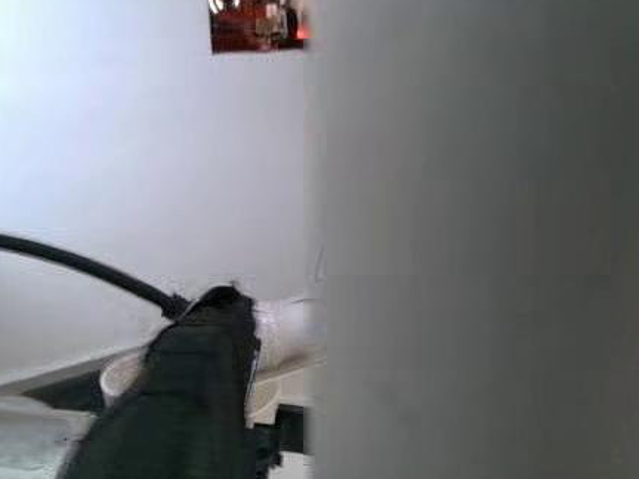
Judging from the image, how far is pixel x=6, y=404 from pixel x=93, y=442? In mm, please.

Approx. 200 mm.

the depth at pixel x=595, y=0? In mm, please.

Approx. 41 mm.

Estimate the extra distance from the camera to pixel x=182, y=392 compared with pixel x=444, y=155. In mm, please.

Approx. 25 mm.

